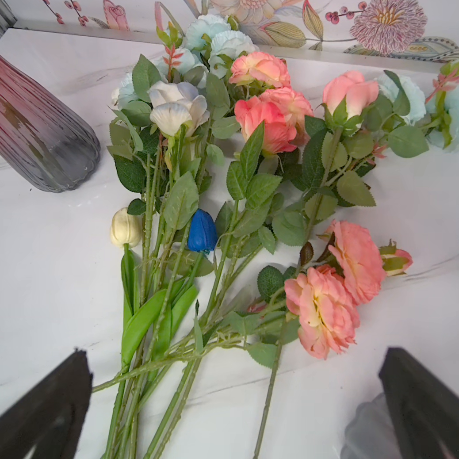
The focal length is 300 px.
In this picture, the vase is positioned, with respect to the blue bud, to the left.
The blue bud is the target; the vertical direction the vase needs to travel in the image is down.
